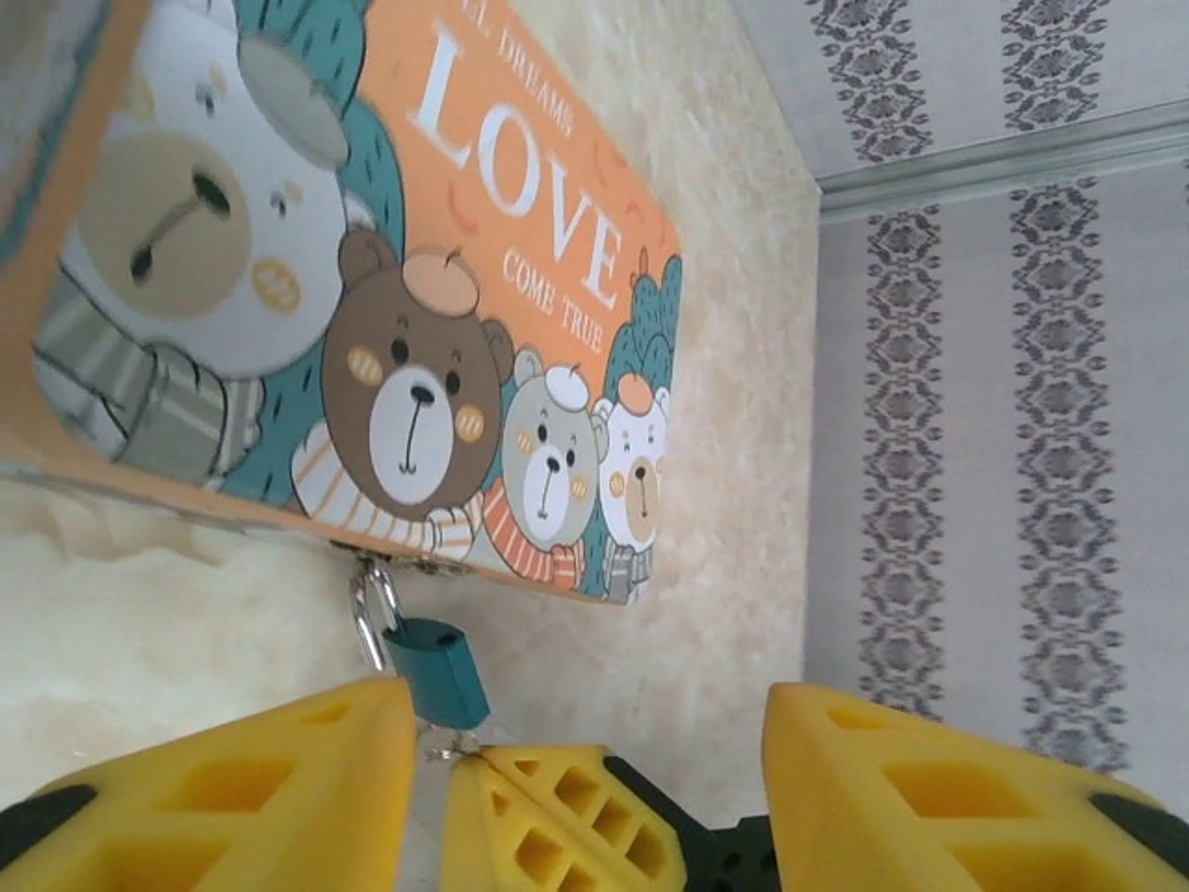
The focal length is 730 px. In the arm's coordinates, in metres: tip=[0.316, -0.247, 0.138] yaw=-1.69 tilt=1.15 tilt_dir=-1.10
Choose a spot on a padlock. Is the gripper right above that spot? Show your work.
Padlock: pixel (428, 651)
Spot straight below the gripper: (70, 633)
Offset right in the image ≈ 0.054 m
Offset up in the image ≈ -0.008 m
Image right, in the arm's axes = (cos(yaw), sin(yaw)) = (cos(-1.69), sin(-1.69)) = (-0.119, -0.993)
Image up, in the arm's axes = (-sin(yaw), cos(yaw)) = (0.993, -0.119)
Move = offset right * image right + offset up * image up = 0.054 * (-0.119, -0.993) + (-0.008) * (0.993, -0.119) = (-0.014, -0.053) m
New position = tip + move = (0.316, -0.247) + (-0.014, -0.053) = (0.302, -0.300) m
Length of the move = sqrt((-0.014)^2 + (-0.053)^2) = 0.055 m
Lined up (within 0.02 m)? 0.055 >= 0.02, so no
